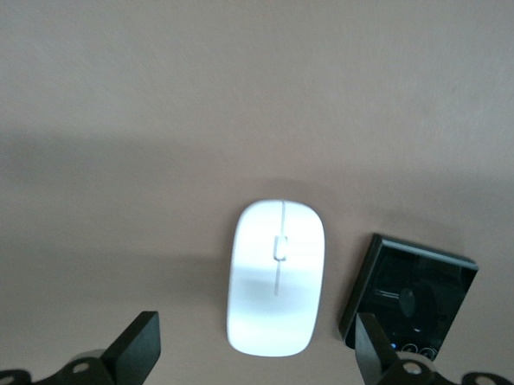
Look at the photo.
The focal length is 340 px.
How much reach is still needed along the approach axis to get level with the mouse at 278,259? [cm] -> 3.7
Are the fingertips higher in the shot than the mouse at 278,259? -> No
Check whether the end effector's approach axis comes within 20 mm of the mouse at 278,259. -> No
